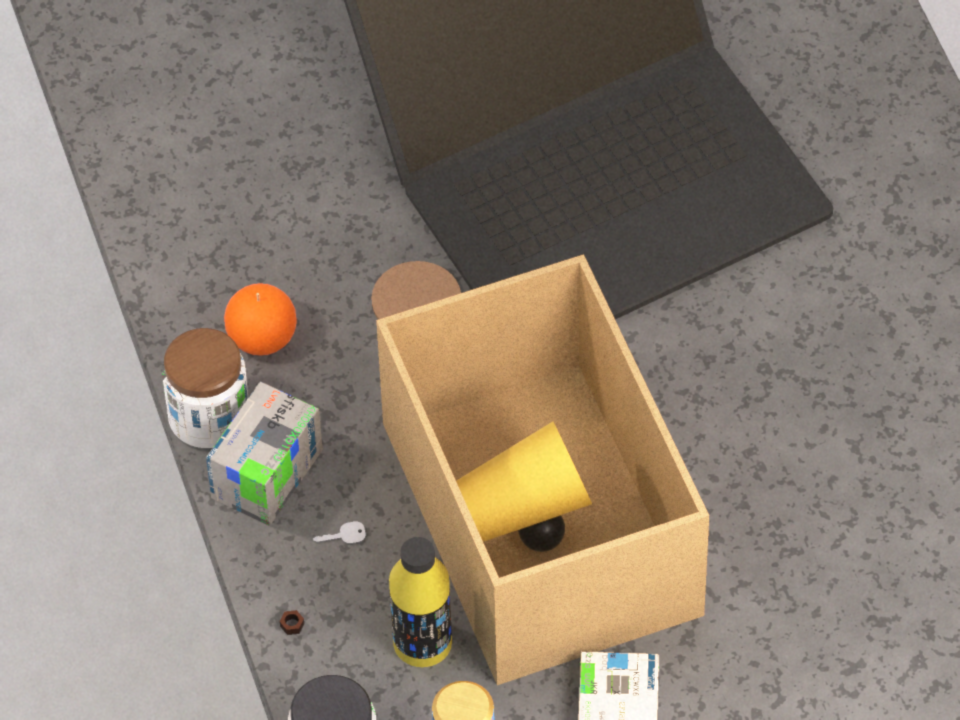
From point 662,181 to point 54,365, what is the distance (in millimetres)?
1083

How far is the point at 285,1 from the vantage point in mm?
4287

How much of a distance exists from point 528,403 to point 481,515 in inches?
7.92

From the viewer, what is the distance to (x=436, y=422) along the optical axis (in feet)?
13.12

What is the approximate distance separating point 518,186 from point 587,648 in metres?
0.52

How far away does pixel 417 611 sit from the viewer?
3.77m

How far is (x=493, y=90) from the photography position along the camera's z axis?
414.6cm

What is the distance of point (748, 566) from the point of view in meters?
3.91

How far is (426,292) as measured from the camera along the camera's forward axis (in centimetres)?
408.0

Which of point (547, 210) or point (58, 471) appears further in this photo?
point (58, 471)

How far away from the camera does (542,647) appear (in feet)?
12.52

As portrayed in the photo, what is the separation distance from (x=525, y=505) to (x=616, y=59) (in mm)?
560

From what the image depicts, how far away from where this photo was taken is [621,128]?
4174 mm

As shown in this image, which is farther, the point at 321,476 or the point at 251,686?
the point at 251,686

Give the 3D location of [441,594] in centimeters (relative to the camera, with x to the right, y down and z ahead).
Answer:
(-3.4, 20.6, 376.8)

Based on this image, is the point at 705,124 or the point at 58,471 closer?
the point at 705,124

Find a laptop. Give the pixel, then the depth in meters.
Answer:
(580, 140), 4.168 meters

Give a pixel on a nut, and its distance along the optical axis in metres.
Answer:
(292, 616), 3.879 metres

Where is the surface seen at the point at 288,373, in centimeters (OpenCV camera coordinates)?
(-18.0, 1.3, 403.5)
